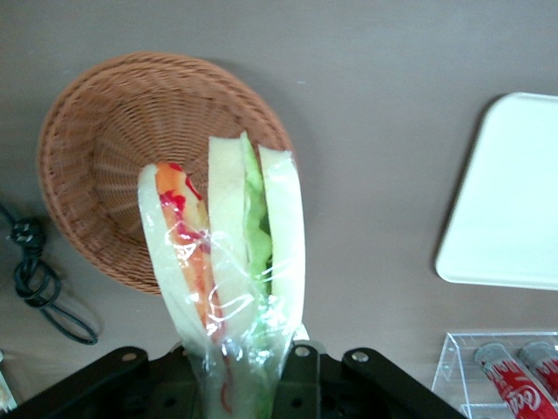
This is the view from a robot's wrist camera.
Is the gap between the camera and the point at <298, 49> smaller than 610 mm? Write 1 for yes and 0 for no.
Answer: 1
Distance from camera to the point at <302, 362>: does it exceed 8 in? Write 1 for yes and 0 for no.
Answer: 0
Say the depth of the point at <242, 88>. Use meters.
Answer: 0.335 m.
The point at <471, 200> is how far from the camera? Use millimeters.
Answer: 448 mm.
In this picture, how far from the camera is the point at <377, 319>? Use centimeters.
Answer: 53.7 cm.
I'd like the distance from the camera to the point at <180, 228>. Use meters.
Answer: 0.111 m.
